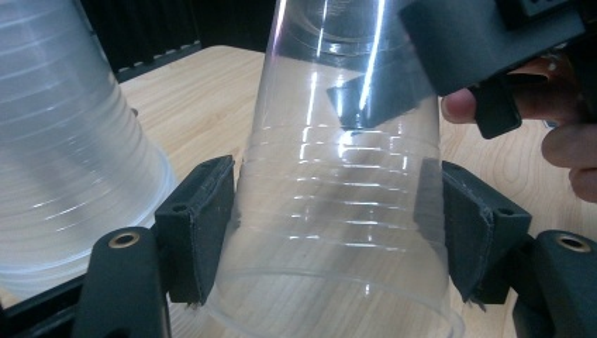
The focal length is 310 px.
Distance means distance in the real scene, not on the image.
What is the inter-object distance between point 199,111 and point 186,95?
0.177 feet

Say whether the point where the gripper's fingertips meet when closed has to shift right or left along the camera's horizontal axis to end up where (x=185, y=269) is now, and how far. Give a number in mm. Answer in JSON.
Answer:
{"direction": "left", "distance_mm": 37}

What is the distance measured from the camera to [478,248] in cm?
6.9

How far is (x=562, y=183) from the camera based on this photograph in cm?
24.1

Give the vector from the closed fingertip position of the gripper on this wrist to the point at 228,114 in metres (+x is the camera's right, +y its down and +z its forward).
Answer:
(-0.088, -0.068, 0.233)

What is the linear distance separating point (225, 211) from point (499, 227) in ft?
0.224

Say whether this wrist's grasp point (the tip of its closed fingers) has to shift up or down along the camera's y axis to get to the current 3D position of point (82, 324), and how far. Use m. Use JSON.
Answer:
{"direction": "down", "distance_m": 0.018}

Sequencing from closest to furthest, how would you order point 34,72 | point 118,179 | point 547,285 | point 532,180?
point 547,285 → point 34,72 → point 118,179 → point 532,180

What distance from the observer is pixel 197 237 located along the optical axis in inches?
2.82

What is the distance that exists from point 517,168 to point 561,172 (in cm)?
3.3

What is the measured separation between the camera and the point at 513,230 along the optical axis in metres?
0.064

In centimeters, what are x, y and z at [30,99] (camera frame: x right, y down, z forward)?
(-6.8, -1.8, 7.7)

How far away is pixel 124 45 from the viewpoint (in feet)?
6.448

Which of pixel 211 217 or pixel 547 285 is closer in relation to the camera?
pixel 547 285

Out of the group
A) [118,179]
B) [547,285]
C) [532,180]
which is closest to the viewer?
[547,285]

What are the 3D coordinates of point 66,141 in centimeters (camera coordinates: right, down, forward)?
(-6.5, -0.8, 8.6)

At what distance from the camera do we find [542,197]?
0.756 ft

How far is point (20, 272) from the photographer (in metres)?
0.094

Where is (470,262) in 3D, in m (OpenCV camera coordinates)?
(0.042, 0.023, 0.073)

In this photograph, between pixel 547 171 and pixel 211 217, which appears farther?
pixel 547 171

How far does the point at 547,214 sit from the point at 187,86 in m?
0.405

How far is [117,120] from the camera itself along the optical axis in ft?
0.327

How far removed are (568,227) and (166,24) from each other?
2.513 m

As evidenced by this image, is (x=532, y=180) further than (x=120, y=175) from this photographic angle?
Yes

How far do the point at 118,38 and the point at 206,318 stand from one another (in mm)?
2262

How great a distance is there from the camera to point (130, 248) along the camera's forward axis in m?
0.064

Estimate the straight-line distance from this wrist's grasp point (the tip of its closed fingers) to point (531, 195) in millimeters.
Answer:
209
